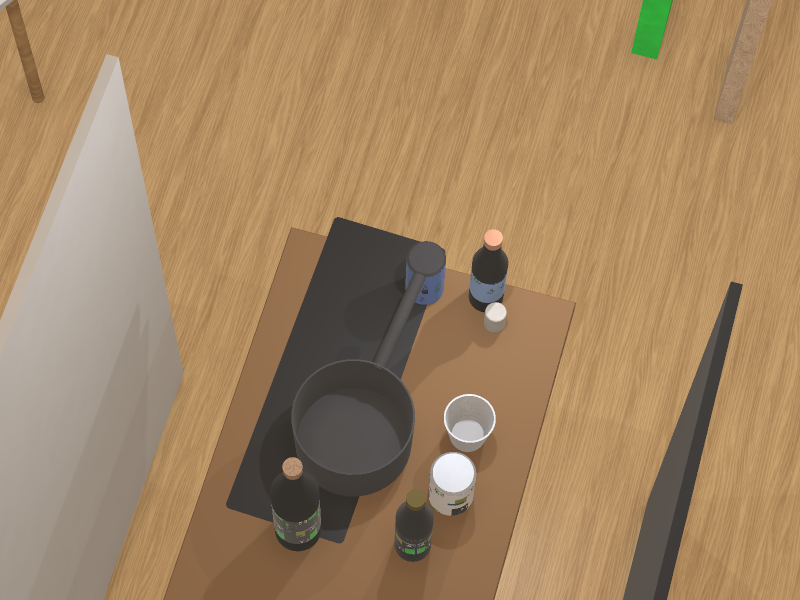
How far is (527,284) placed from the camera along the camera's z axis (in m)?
4.60

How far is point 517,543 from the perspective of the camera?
4361 millimetres

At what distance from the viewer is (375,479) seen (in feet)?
11.17

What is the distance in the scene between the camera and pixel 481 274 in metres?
3.48

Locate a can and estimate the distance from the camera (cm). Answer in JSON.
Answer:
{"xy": [452, 483], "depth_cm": 336.0}

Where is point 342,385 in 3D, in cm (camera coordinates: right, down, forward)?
(-9.6, 14.3, 352.4)

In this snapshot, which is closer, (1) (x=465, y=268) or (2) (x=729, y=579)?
(2) (x=729, y=579)

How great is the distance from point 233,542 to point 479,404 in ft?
1.51

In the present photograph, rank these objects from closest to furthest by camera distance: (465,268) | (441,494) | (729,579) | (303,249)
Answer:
(441,494) → (303,249) → (729,579) → (465,268)

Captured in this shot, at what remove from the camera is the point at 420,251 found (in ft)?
11.53

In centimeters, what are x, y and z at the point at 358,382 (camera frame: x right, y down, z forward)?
(-6.9, 13.8, 351.7)

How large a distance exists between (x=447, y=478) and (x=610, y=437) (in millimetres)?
1157

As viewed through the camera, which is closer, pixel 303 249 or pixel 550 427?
pixel 303 249

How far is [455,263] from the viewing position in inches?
181.95

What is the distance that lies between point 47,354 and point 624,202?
5.674 ft

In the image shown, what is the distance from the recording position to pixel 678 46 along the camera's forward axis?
15.937 ft

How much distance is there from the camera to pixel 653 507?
158.80 inches

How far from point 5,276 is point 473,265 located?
1479 mm
